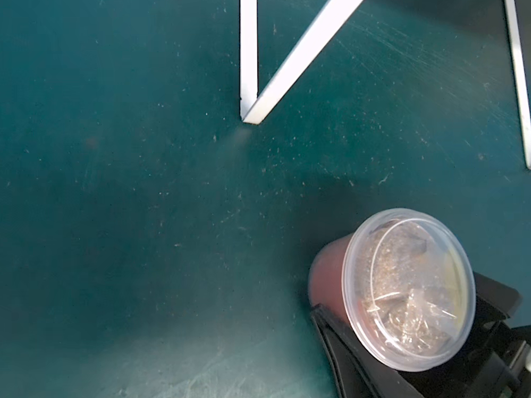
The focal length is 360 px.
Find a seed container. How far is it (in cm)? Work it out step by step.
Location: (408, 289)
Endpoints: (345, 236), (465, 338)
Size in pixels = sqrt((465 - 345)^2 + (338 - 236)^2) = 157 px
Actual size: about 7.8 cm
Distance = focal length * actual size / size in pixels = 360 * 7.8 / 157 = 17.9 cm
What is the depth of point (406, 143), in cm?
27.8
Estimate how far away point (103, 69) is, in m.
0.21
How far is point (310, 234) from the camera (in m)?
0.24
